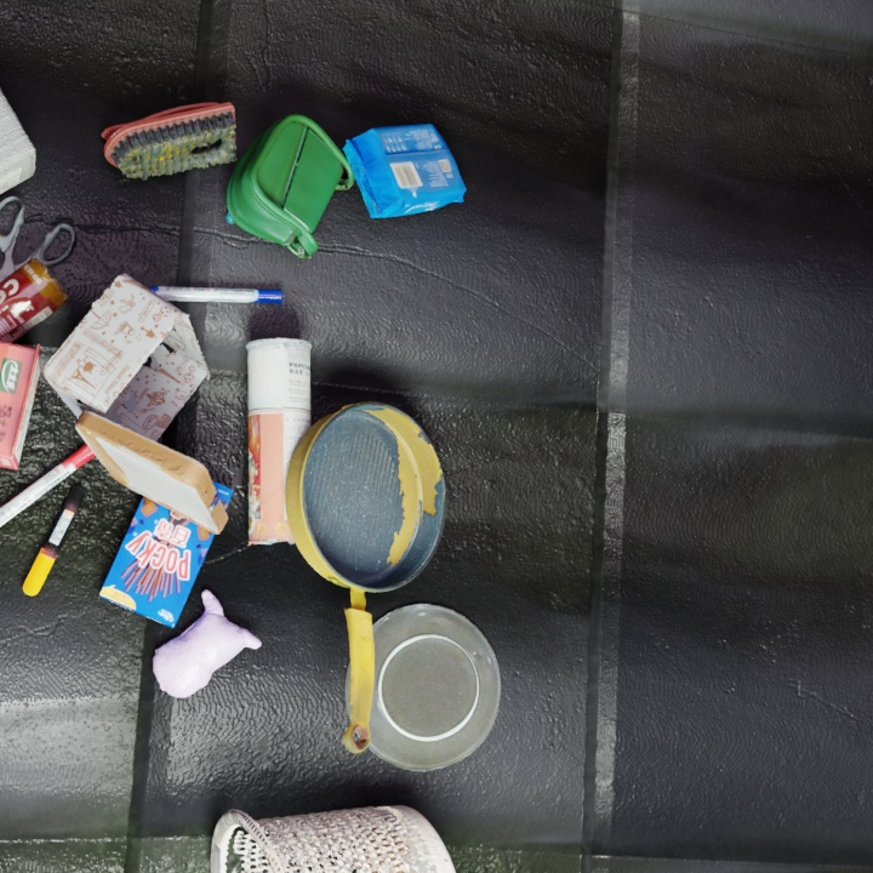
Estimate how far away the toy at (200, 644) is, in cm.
115.6
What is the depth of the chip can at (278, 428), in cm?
118.1
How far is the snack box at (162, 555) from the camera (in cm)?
116.3
